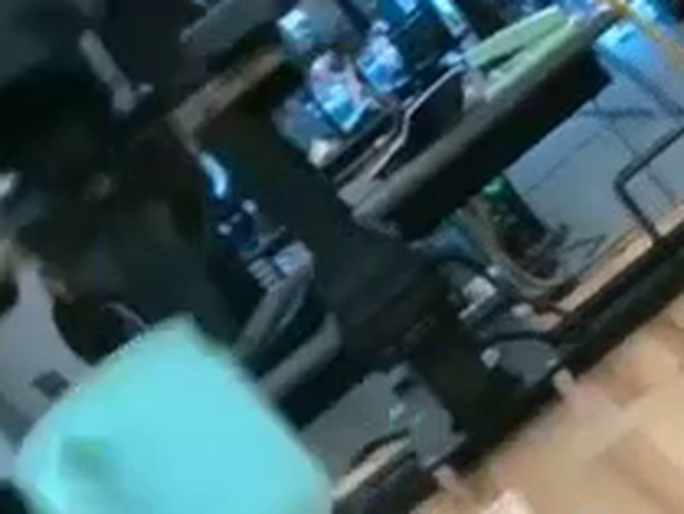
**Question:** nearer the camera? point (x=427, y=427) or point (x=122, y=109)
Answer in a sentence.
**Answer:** It's point (x=122, y=109).

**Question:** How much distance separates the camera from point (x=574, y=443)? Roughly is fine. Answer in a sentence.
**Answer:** It's 66 centimeters away.

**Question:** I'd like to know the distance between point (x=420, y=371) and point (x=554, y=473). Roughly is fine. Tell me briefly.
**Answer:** Around 16 centimeters, point to point.

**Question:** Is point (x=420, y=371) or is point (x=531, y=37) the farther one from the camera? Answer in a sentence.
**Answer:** Point (x=531, y=37) sits farther back.

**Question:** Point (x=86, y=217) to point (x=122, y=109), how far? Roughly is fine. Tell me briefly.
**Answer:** Somewhere around 4 centimeters.

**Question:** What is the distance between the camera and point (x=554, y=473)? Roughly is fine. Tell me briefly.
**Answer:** About 65 centimeters.

